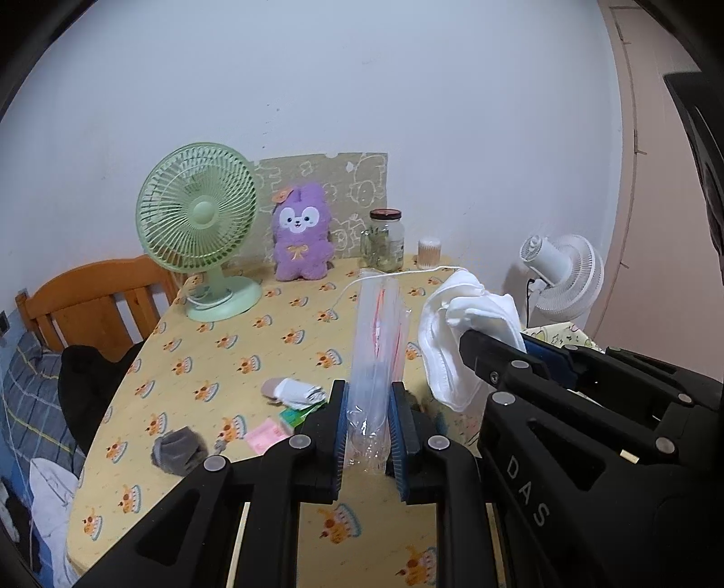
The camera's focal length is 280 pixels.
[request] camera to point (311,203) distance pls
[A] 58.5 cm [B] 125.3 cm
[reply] A
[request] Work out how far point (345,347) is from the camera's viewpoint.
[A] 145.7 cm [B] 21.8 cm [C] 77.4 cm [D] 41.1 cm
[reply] D
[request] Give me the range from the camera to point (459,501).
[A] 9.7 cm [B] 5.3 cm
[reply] B
